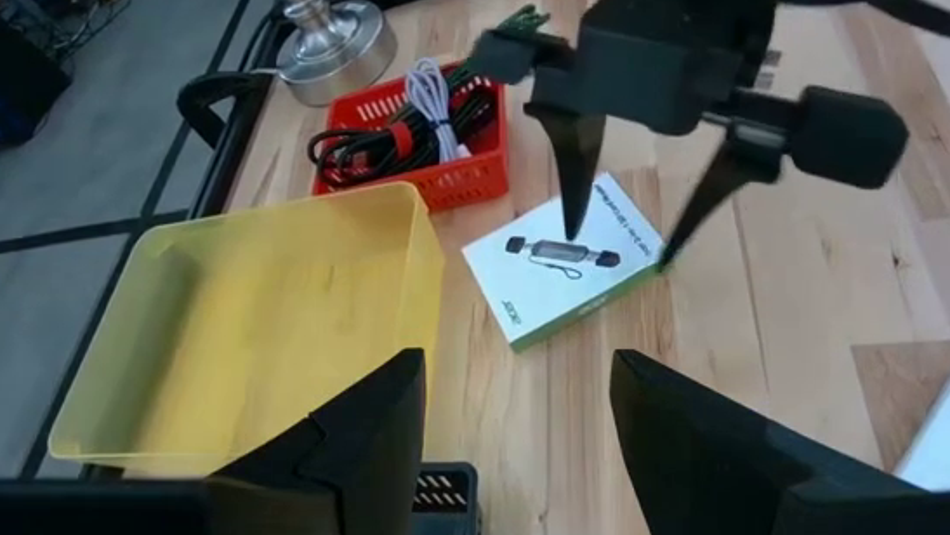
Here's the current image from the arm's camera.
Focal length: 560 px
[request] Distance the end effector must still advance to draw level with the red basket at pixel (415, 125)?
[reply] 0.361 m
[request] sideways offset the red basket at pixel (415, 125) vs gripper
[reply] 0.055 m left
